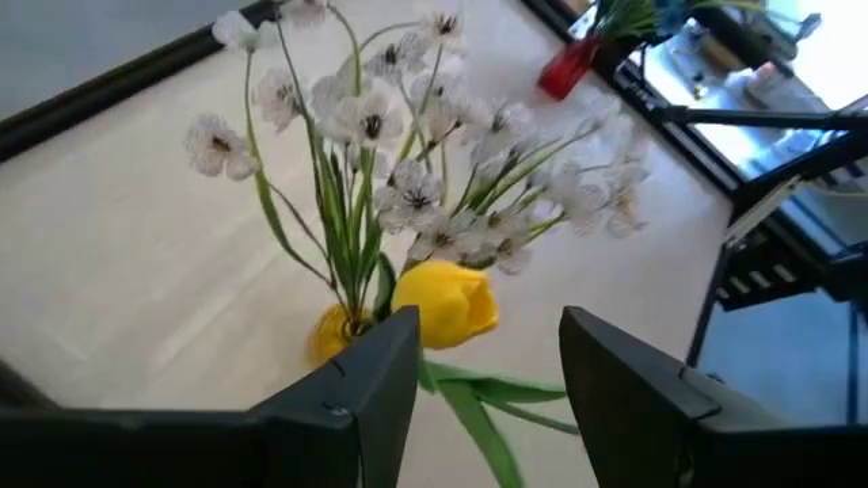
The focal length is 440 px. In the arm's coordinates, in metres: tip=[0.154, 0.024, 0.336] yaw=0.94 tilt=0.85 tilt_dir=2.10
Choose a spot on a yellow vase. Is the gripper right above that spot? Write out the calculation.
Yellow vase: at (339, 330)
Going straight down, the gripper lands at: (294, 408)
Error right in the picture ≈ 0.021 m
Error up in the picture ≈ 0.058 m
Picture right, in the arm's axes = (cos(yaw), sin(yaw)) = (cos(0.94), sin(0.94)) = (0.590, 0.808)
Picture up, in the arm's axes = (-sin(yaw), cos(yaw)) = (-0.808, 0.590)
Move = error right * picture right + error up * picture up = 0.021 * (0.590, 0.808) + 0.058 * (-0.808, 0.590) = (-0.034, 0.051) m
Target = tip + move = (0.154, 0.024) + (-0.034, 0.051) = (0.120, 0.075) m
Distance to move = sqrt((-0.034)^2 + 0.051^2) = 0.061 m
Lined up (within 0.02 m)? 0.061 >= 0.02, so no
